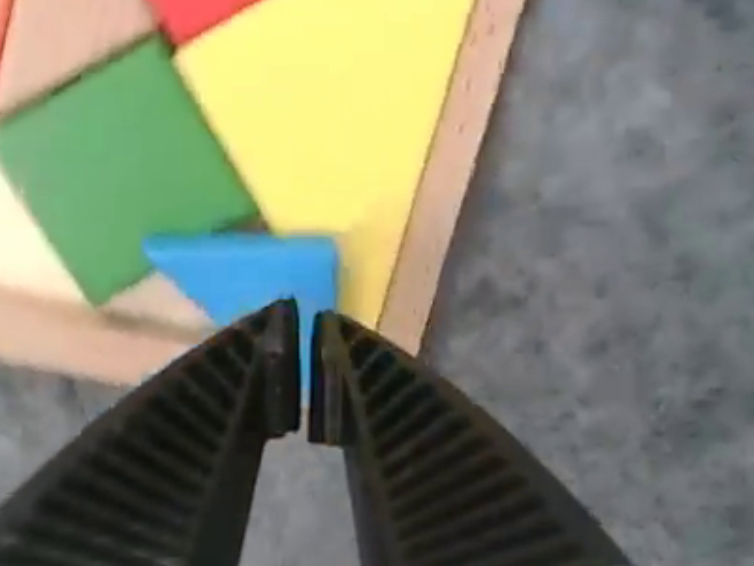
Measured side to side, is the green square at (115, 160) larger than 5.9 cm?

No

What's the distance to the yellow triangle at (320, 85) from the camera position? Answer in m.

~0.151 m

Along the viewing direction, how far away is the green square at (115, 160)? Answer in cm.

~14.8 cm

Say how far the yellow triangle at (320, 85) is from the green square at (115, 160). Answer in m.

~0.038 m

